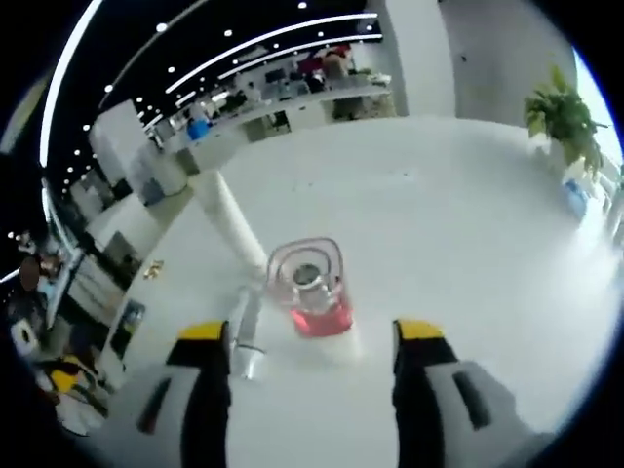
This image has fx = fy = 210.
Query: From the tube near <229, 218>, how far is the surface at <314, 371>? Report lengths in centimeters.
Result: About 20.2 cm.
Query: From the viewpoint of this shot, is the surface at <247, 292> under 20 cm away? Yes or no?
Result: No.
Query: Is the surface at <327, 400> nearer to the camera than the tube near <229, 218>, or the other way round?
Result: The surface at <327, 400>.
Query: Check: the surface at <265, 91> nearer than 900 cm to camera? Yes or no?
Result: Yes.
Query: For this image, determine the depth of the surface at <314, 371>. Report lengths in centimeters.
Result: About 19.0 cm.
